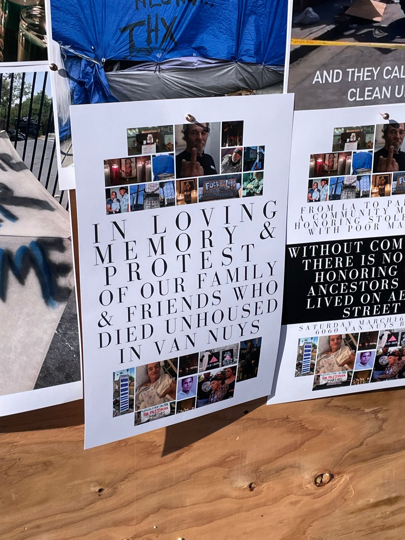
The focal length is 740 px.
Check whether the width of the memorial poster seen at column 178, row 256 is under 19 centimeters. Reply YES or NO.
NO

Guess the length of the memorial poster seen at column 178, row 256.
43 centimeters

